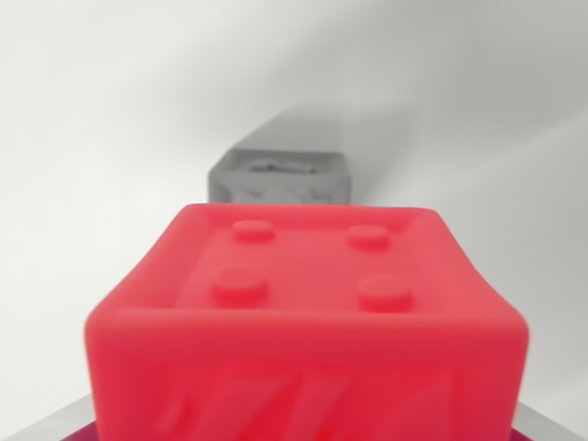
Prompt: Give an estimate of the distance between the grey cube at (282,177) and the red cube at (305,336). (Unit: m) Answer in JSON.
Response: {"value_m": 0.139}

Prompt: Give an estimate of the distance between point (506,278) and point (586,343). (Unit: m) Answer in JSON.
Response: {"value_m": 0.058}

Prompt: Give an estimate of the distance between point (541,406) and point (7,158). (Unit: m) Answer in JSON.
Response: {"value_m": 0.301}

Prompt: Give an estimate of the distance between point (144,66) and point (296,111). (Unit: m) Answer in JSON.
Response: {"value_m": 0.071}

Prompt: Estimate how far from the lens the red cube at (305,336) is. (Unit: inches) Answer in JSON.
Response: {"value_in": 2.6}

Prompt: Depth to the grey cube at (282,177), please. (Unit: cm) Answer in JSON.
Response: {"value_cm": 20.3}

